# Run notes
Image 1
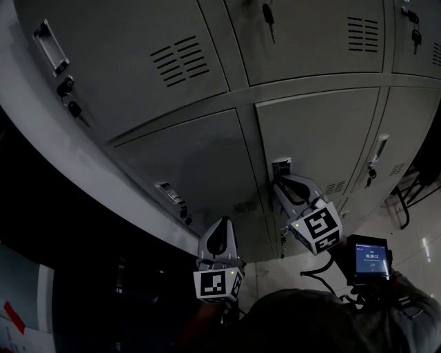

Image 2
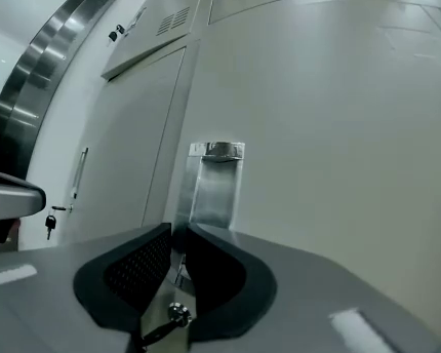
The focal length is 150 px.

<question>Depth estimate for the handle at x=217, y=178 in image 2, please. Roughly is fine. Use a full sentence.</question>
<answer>The camera's distance to the handle at x=217, y=178 in image 2 comes out to 119 mm.</answer>
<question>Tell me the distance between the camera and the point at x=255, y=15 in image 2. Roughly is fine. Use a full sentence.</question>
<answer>The point at x=255, y=15 in image 2 sits 125 mm from the camera.</answer>
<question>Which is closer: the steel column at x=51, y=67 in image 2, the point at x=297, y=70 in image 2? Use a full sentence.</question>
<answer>Comparing how far the steel column at x=51, y=67 in image 2 and the point at x=297, y=70 in image 2 are from the camera, the nearer is the point at x=297, y=70 in image 2.</answer>
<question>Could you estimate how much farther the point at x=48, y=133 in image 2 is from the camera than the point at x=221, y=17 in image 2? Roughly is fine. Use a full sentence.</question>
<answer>The difference in camera distance, the point at x=48, y=133 in image 2 minus the point at x=221, y=17 in image 2, is 63 mm.</answer>
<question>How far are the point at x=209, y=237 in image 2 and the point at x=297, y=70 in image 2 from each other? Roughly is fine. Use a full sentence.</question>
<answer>Measured in 3D, the distance from the point at x=209, y=237 in image 2 to the point at x=297, y=70 in image 2 is 144 mm.</answer>
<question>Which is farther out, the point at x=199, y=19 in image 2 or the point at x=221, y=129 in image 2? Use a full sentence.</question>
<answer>Of the point at x=199, y=19 in image 2 and the point at x=221, y=129 in image 2, the camera is farther from the point at x=199, y=19 in image 2.</answer>
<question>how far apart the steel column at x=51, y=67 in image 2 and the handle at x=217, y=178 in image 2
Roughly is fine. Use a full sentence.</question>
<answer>The steel column at x=51, y=67 in image 2 and the handle at x=217, y=178 in image 2 sit about 453 mm from each other.</answer>
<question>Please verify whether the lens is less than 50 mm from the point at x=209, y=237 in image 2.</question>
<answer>No</answer>
